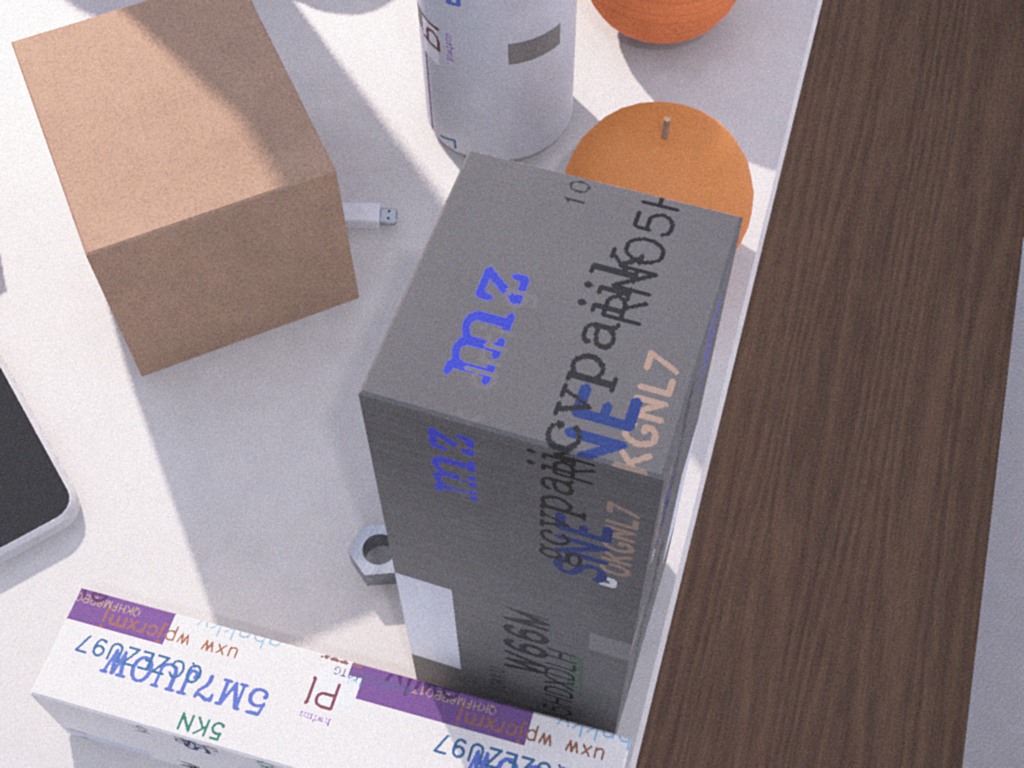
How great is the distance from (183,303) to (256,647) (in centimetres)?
14.6

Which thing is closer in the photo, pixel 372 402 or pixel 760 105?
pixel 372 402

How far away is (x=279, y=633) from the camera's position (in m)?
0.474

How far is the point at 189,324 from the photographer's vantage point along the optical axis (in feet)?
1.695

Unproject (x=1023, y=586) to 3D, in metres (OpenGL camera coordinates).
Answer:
(0.467, -0.185, -1.211)

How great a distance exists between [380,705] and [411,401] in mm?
161

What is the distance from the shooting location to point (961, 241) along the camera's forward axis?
63.11 inches

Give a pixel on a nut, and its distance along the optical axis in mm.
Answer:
[360, 553], 479 mm

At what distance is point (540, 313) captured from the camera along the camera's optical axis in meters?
0.302

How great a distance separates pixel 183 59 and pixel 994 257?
1289 millimetres

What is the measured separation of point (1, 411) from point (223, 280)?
10.2cm

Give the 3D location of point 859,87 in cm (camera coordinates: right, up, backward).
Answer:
(45.4, 38.8, -173.7)

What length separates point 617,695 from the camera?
15.77 inches

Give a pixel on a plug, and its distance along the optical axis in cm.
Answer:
(368, 215), 56.5 cm

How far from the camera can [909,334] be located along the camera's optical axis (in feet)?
5.030

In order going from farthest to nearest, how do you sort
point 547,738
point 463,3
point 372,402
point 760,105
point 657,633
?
point 760,105
point 463,3
point 657,633
point 547,738
point 372,402

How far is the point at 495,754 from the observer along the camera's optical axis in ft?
1.340

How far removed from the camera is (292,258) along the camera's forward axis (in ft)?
1.677

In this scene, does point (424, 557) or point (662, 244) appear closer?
point (662, 244)
